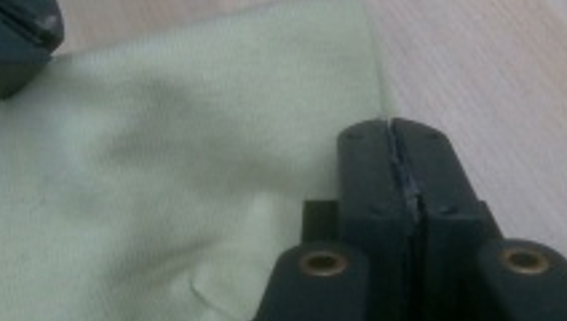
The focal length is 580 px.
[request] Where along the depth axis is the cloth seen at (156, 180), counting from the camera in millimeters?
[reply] It's about 97 mm away.
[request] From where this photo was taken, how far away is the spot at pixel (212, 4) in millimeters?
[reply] I'd say 150 mm.
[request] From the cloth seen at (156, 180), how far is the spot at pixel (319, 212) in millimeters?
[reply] They're about 32 mm apart.
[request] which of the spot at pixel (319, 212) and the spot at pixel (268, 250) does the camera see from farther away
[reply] the spot at pixel (268, 250)
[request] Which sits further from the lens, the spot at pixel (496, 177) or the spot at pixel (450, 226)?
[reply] The spot at pixel (496, 177) is more distant.
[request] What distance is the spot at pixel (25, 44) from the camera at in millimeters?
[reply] Somewhere near 93 mm.
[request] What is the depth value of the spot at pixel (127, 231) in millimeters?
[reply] That's 96 mm.
